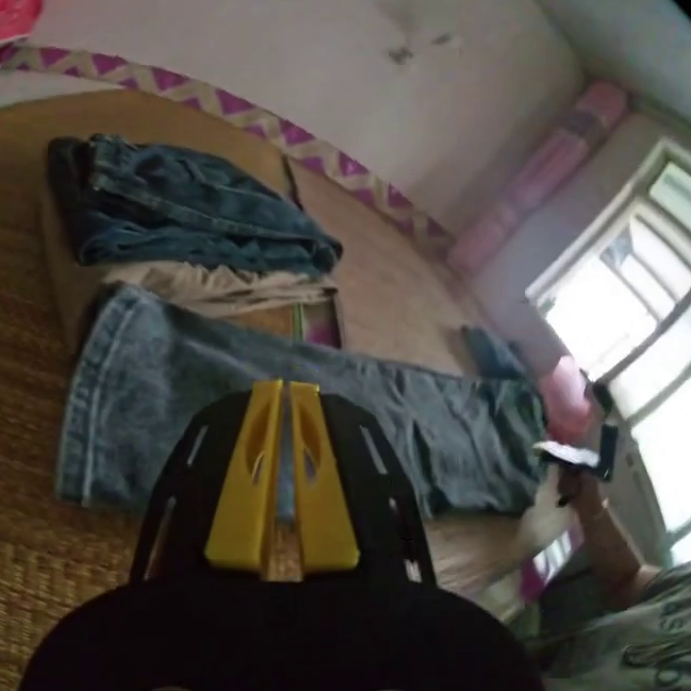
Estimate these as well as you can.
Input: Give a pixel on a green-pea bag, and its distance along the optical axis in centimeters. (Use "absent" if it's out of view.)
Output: absent
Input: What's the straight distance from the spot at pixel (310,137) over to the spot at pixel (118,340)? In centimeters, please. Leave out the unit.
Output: 196.5
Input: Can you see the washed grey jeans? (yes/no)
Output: yes
